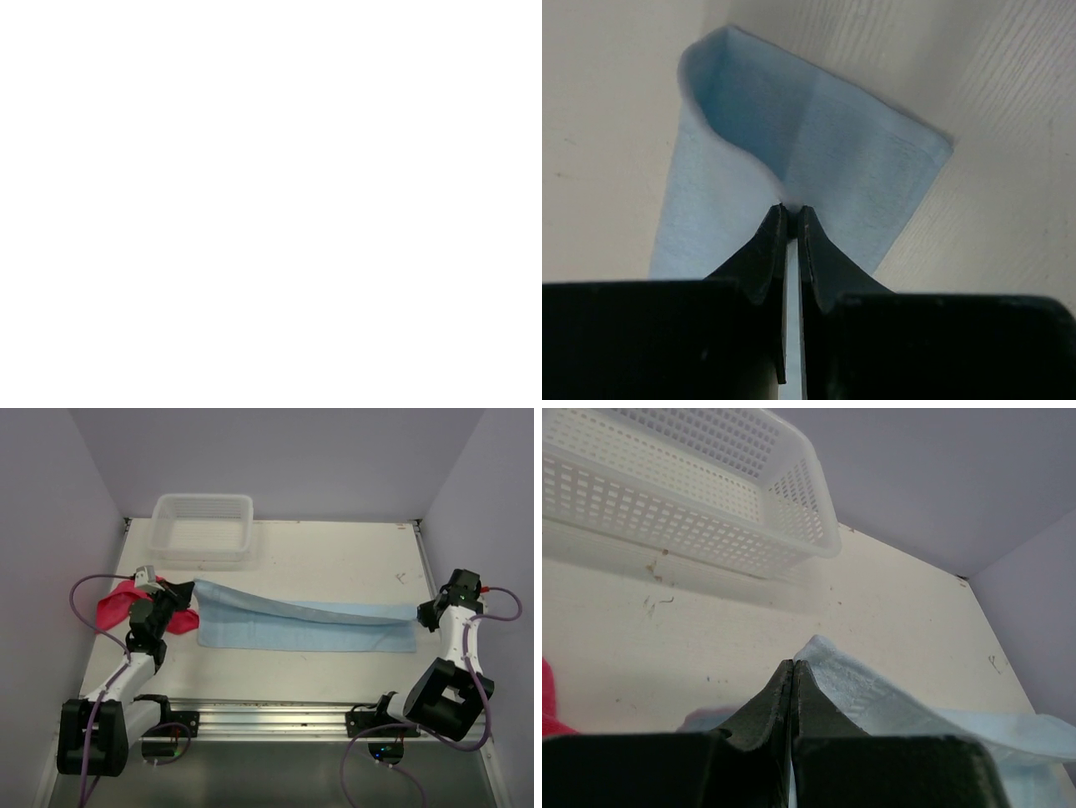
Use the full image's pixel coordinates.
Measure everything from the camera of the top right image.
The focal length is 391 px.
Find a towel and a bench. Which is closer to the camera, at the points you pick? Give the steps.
Towel: pixel (769, 137), depth ≈ 25.6 cm
Bench: pixel (590, 73), depth ≈ 28.4 cm
Compare the depths: 25.6 < 28.4
Closer: towel
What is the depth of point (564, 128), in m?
0.316
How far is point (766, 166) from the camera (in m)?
0.254
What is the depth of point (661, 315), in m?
0.032
